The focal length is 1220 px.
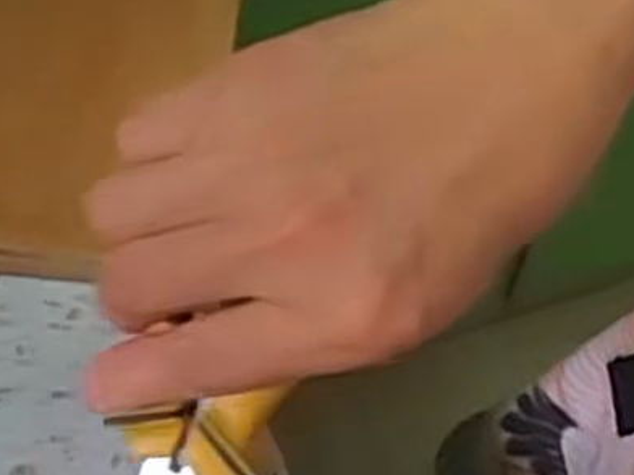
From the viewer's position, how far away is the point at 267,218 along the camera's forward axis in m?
0.280

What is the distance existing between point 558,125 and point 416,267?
45mm

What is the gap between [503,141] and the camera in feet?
0.910

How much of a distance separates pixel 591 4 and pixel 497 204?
49mm

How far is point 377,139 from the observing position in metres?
0.277

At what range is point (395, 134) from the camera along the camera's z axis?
0.910ft

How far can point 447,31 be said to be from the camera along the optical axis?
0.282 m

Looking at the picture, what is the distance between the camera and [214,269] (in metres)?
0.285

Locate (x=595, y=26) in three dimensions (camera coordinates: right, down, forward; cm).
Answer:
(6.1, -4.7, 27.8)

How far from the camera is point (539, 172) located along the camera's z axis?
0.281 metres

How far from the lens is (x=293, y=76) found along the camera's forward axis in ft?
0.937

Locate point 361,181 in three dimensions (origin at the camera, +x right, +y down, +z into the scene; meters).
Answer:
(0.010, -0.013, 0.275)

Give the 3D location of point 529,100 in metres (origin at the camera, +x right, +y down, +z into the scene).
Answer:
(0.047, -0.030, 0.278)

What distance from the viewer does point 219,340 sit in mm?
288
